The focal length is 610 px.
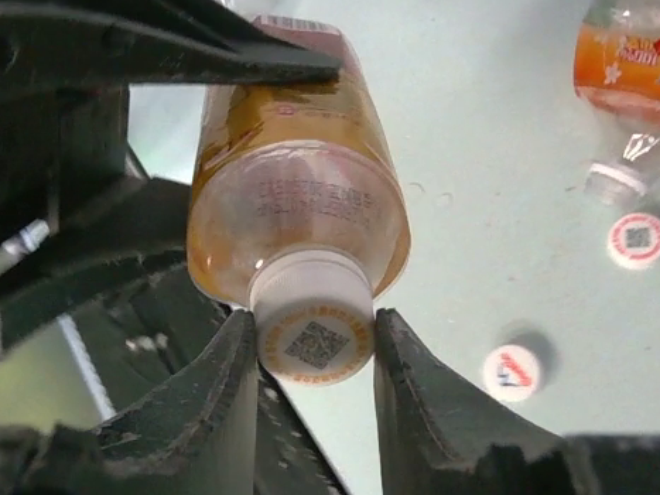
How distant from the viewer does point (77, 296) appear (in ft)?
0.649

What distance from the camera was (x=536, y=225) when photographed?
1.178 feet

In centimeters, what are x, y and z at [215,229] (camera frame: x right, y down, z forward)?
(-3.1, -0.5, 16.6)

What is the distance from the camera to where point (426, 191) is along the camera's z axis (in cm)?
39.3

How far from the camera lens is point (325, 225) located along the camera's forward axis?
0.520ft

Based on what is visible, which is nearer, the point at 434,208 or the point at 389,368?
the point at 389,368

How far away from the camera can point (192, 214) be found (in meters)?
0.171

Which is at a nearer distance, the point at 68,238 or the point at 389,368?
the point at 389,368

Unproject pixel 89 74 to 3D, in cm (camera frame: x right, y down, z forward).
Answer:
(-6.5, -4.7, 16.4)

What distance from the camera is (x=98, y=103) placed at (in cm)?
21.6

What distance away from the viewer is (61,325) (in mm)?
497

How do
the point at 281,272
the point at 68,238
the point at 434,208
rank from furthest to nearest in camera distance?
the point at 434,208 → the point at 68,238 → the point at 281,272

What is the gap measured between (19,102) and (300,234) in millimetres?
91

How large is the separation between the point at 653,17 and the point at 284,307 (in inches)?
11.40

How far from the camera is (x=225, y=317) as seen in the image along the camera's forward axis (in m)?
0.434

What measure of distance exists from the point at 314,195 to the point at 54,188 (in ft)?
0.329

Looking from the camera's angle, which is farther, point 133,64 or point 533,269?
point 533,269

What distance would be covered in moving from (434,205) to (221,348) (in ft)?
0.954

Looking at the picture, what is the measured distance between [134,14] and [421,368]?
155 mm

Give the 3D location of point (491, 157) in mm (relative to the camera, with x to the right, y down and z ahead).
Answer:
(100, -56, 380)

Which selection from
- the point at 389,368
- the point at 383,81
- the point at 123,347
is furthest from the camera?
the point at 123,347

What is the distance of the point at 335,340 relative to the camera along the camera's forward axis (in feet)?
0.453

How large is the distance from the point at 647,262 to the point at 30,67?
0.987 ft
